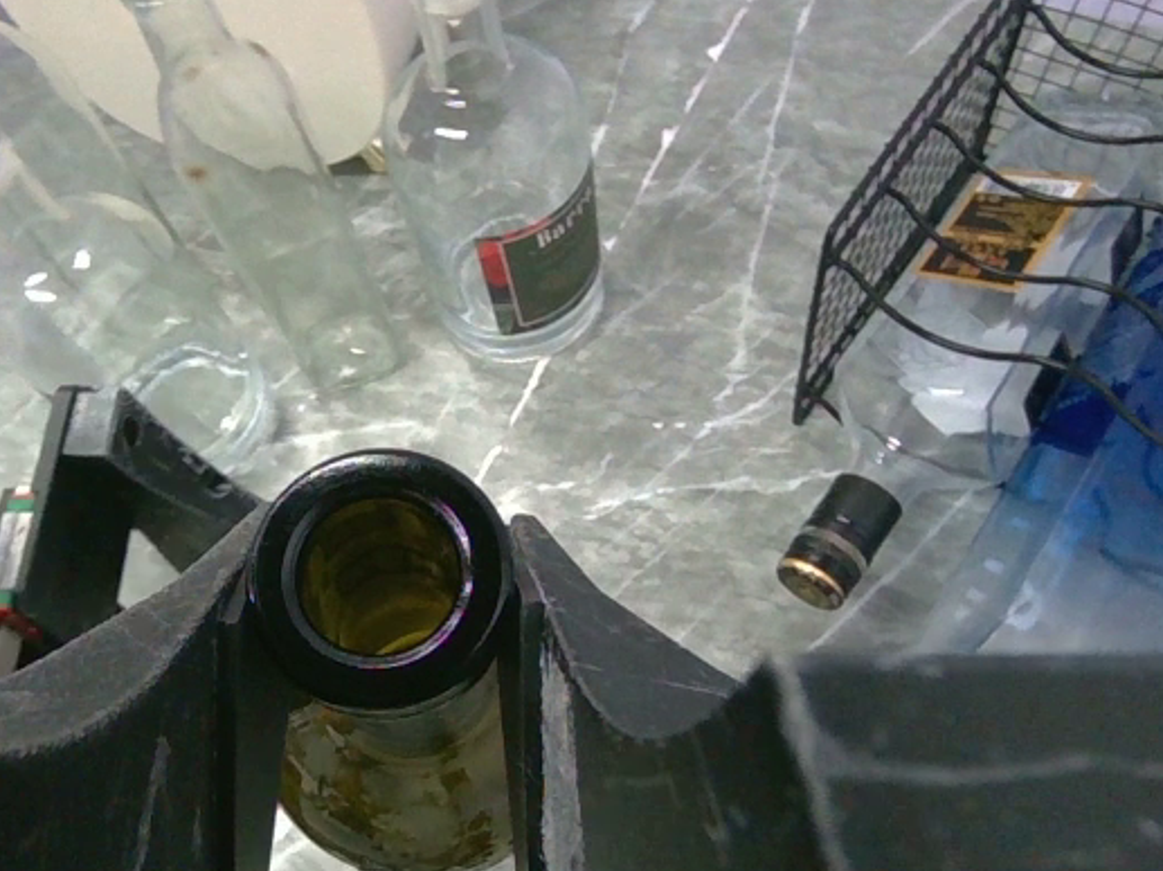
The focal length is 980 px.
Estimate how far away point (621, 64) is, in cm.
61.1
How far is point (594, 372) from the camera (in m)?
0.51
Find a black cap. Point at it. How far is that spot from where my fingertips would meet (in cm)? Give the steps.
Where the fingertips would meet: pixel (400, 537), depth ~ 14.9 cm
Black cap: pixel (853, 518), depth ~ 38.5 cm
Forward = object depth - fingertip depth = 38.5 - 14.9 = 23.6 cm
Right of the fingertips ~ 17.0 cm
Down from the fingertips ~ 2.3 cm
Total distance = sqrt(forward**2 + right**2 + down**2) = sqrt(23.6**2 + 17.0**2 + 2.3**2) = 29.2 cm
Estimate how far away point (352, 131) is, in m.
0.55
